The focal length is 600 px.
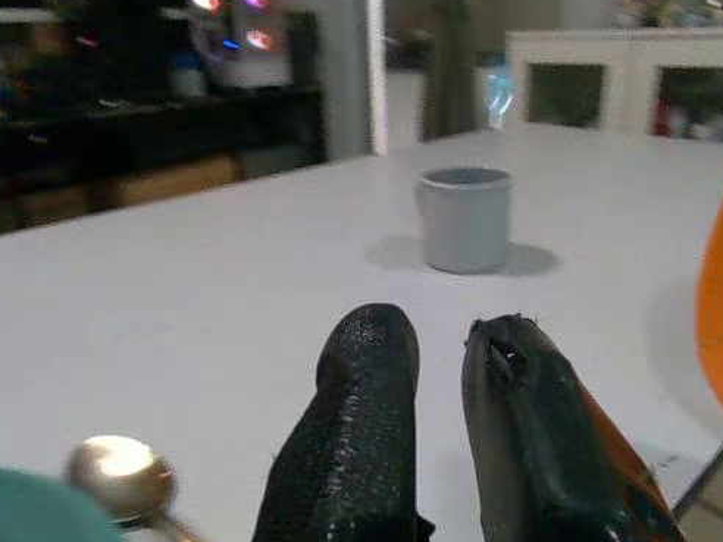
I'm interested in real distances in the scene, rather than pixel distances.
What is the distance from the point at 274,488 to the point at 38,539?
186 mm

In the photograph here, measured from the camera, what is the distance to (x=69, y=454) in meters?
0.306

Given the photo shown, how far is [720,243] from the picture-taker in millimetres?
261

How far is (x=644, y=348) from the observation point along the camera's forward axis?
0.371 metres

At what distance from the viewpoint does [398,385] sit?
0.073 m

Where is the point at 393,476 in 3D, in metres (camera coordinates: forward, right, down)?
(0.060, 0.003, 0.021)

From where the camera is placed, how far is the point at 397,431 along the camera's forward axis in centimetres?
6.6

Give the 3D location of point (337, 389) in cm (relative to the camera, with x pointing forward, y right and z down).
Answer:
(7.2, -0.3, 1.4)

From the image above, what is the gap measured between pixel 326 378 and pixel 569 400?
0.030 m

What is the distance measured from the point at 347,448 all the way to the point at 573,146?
3.110ft

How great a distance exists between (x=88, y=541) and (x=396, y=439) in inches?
7.11

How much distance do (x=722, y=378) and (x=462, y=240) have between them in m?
0.245

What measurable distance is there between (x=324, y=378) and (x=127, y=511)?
0.716 ft

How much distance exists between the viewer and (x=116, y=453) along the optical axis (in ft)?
0.921

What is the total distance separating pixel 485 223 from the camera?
47.5cm

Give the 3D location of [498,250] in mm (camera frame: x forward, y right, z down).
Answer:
(496, 115, -16)

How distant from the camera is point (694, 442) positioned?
0.916 feet

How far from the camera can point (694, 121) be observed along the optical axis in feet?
4.093
